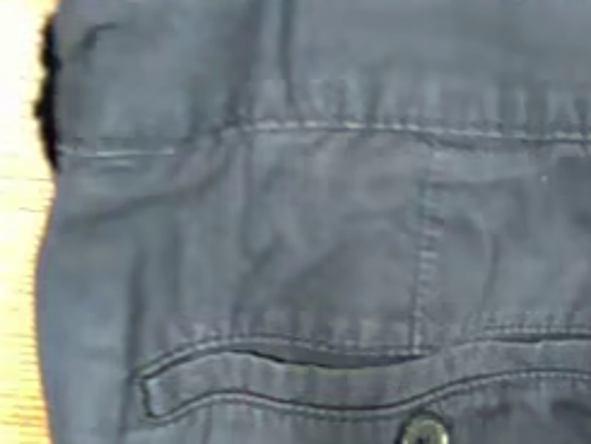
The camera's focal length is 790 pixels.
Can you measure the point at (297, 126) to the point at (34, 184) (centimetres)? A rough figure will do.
6 centimetres
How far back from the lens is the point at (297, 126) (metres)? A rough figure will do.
0.19 metres
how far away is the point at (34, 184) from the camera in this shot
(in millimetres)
192 millimetres
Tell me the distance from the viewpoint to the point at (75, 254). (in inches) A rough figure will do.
8 inches
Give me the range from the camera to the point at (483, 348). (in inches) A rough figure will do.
8 inches
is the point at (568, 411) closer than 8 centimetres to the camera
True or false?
False
